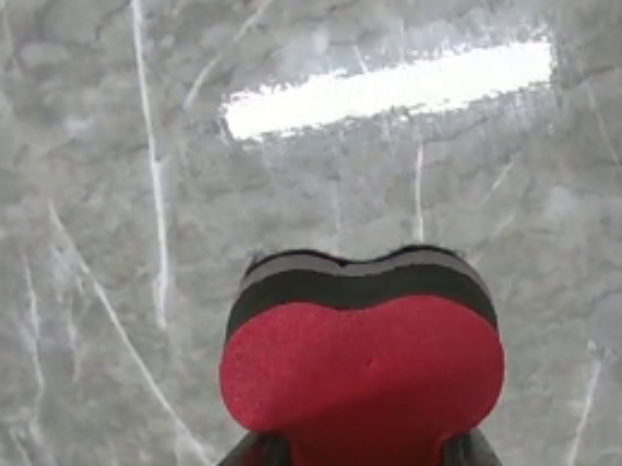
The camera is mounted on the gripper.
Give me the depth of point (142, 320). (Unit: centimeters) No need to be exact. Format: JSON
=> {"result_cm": 30}
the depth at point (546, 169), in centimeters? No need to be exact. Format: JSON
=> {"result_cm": 21}
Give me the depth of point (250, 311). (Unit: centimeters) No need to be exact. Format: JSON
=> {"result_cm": 12}
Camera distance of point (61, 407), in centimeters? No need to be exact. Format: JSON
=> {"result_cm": 34}
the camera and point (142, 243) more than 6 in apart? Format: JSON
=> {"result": true}
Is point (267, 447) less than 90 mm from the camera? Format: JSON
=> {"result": false}
